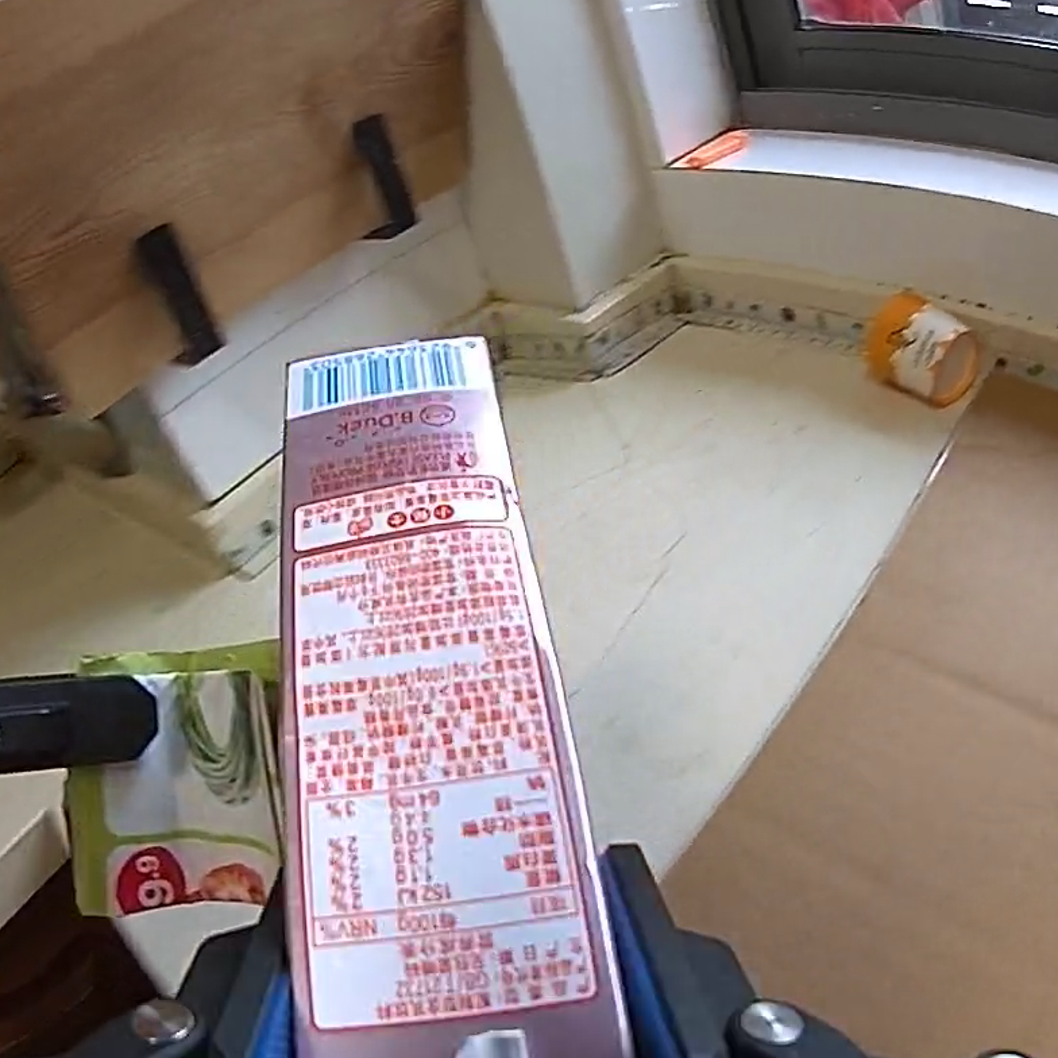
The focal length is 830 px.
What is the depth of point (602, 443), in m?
0.480
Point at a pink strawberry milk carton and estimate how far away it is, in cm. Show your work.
Position in the image: (420, 694)
Edges: (283, 799), (576, 752)
Size in pixels = √((576 - 283)² + (799 - 752)²) = 297 px
Actual size ≈ 3.8 cm
Distance from the camera = focal length × actual size / size in pixels = 830 × 3.8 / 297 = 10.6 cm
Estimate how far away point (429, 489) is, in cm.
12.9
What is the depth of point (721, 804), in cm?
29.1
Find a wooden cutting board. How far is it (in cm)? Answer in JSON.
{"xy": [204, 168], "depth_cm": 34.6}
